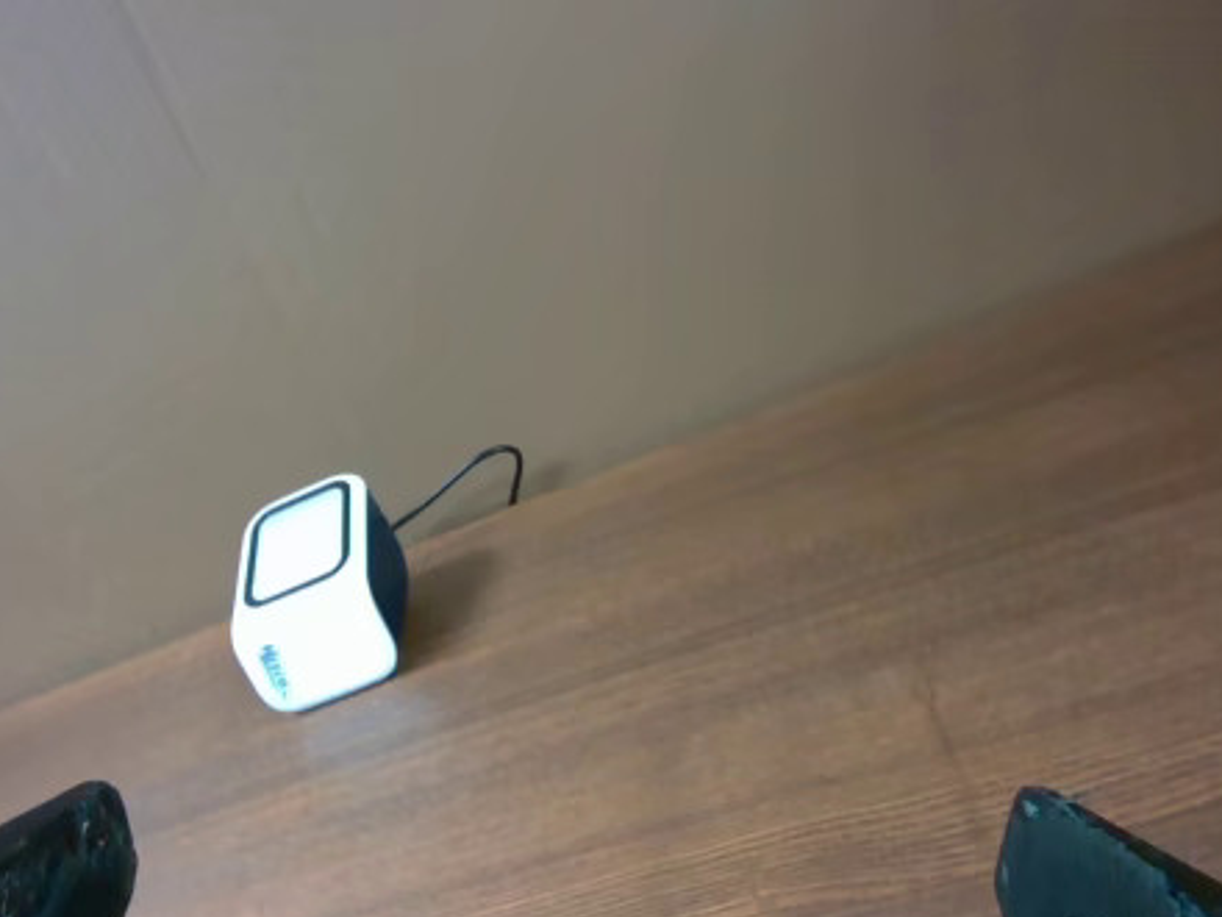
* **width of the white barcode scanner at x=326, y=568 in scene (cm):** 10.8
